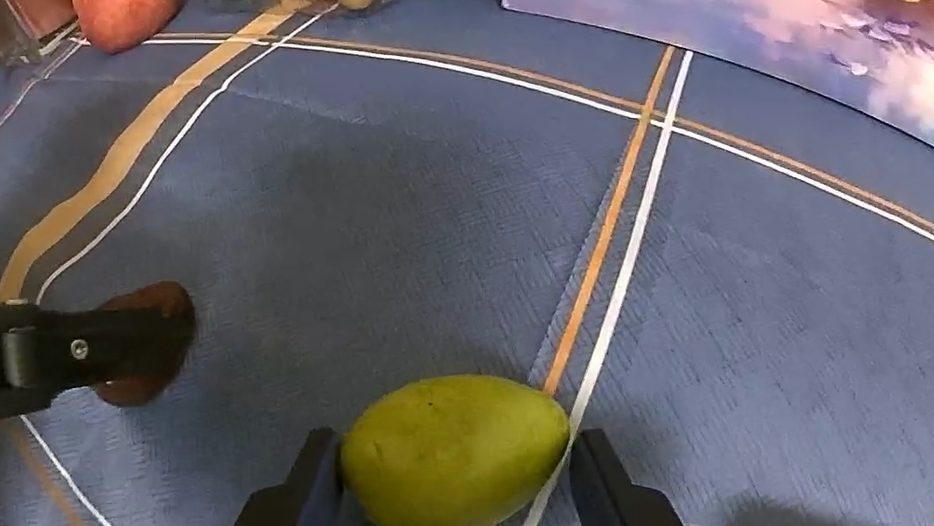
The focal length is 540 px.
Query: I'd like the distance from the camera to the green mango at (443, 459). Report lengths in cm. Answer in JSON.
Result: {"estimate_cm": 10.2}
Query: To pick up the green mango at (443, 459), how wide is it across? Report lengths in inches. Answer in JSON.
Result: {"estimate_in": 1.9}
